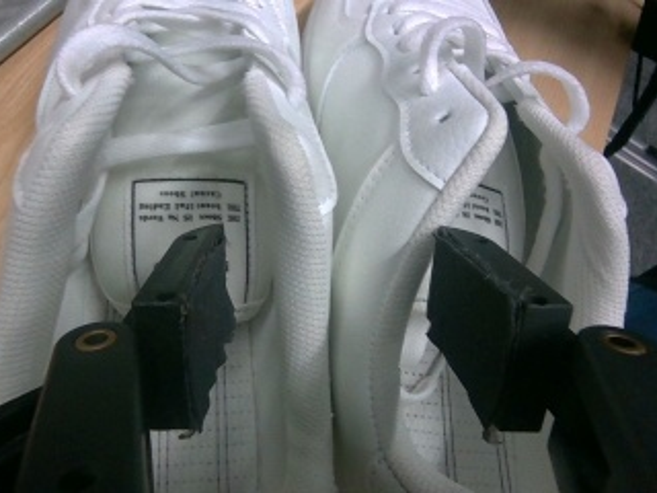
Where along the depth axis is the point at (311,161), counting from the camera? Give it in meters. 0.104 m
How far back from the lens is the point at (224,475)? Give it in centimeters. 13.7 cm
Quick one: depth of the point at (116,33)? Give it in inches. 4.0 in
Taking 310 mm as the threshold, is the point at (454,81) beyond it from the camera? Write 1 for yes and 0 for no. 0
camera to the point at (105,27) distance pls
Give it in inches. 3.9 in
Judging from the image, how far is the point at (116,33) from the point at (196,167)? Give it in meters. 0.041 m
